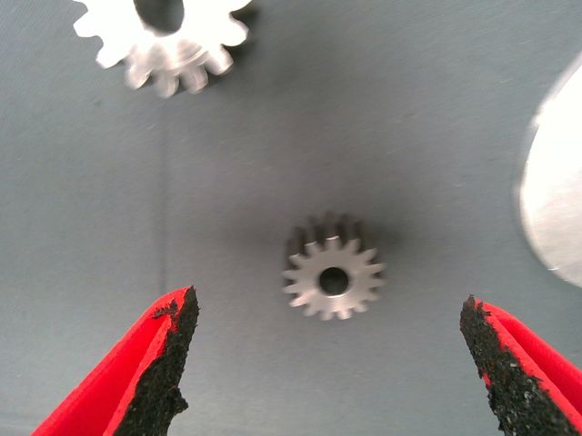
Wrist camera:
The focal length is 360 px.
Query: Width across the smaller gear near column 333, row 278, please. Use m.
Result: about 0.037 m
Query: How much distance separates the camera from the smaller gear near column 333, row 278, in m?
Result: about 0.156 m
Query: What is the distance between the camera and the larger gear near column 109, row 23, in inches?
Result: about 4.0 in
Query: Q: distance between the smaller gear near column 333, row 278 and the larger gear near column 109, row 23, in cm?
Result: about 12.1 cm
